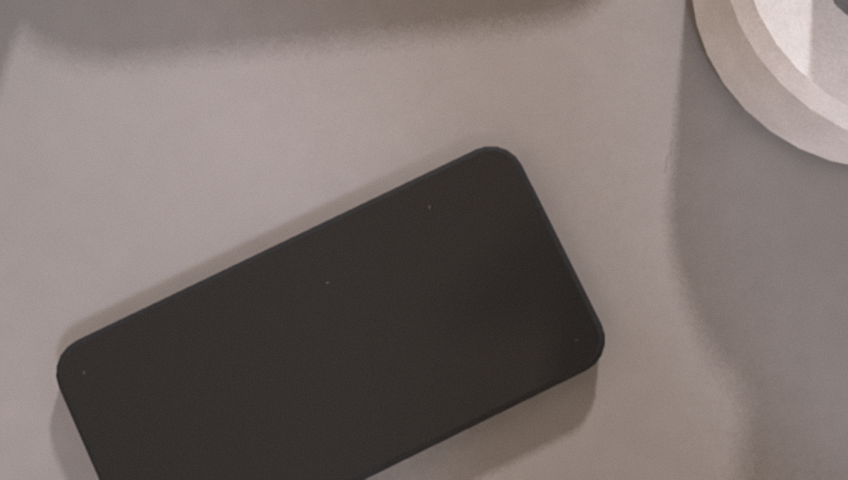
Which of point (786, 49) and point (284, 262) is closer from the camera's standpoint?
point (786, 49)

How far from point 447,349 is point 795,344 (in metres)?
0.102

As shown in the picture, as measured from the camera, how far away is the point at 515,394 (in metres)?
0.249

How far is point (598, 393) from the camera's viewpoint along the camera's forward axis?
0.257 meters

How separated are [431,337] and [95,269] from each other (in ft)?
0.333

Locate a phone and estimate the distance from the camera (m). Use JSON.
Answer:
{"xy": [343, 340], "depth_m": 0.251}

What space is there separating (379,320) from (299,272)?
0.027m

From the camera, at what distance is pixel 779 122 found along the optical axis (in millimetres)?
252

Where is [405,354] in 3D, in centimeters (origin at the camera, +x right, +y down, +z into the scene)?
(-0.5, 3.2, 25.1)

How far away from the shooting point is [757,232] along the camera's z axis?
0.859 ft

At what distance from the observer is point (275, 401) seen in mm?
249

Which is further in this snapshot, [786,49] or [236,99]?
[236,99]

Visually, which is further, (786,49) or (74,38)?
(74,38)

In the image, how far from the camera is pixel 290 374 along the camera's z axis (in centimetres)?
25.0

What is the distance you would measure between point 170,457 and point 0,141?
0.353ft

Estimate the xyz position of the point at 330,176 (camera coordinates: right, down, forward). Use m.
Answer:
(-0.028, -0.019, 0.264)

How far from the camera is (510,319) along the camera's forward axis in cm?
25.1

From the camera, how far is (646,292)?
260mm
